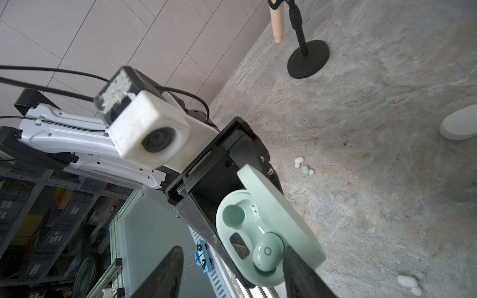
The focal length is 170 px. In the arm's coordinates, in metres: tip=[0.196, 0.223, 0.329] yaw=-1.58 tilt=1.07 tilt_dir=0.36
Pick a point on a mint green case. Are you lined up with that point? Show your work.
Mint green case: at (260, 232)
Spot straight below the gripper: (247, 253)
Gap right in the image ~ 0.010 m
Gap up in the image ~ 0.012 m
Image right, in the arm's axes = (cos(yaw), sin(yaw)) = (cos(-1.58), sin(-1.58)) = (-0.009, -1.000)
Image up, in the arm's axes = (-sin(yaw), cos(yaw)) = (1.000, -0.009)
Move = gap right * image right + gap up * image up = 0.010 * (-0.009, -1.000) + 0.012 * (1.000, -0.009) = (0.012, -0.010) m
New position = tip + move = (0.196, 0.223) + (0.012, -0.010) = (0.208, 0.213) m
Length of the move = sqrt(0.012**2 + (-0.010)**2) = 0.016 m
Lined up (within 0.02 m)? 0.016 < 0.02, so yes
